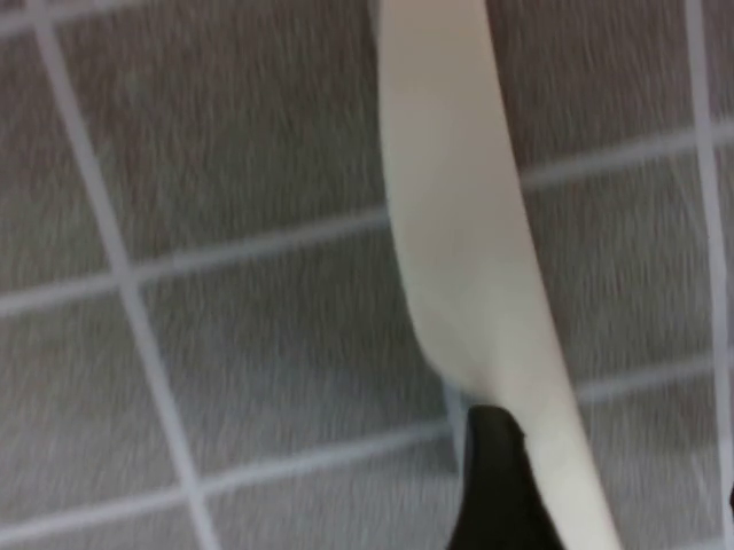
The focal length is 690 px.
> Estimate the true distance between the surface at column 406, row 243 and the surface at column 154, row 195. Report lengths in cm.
4.5
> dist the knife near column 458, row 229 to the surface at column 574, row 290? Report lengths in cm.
2.9
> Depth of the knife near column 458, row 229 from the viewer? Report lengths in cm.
11.5
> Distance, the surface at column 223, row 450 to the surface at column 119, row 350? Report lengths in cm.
2.7
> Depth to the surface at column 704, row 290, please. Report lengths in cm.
13.5
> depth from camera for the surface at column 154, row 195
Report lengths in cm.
12.2
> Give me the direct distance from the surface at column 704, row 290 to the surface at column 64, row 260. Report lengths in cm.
11.9
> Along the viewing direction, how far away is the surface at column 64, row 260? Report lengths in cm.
12.3
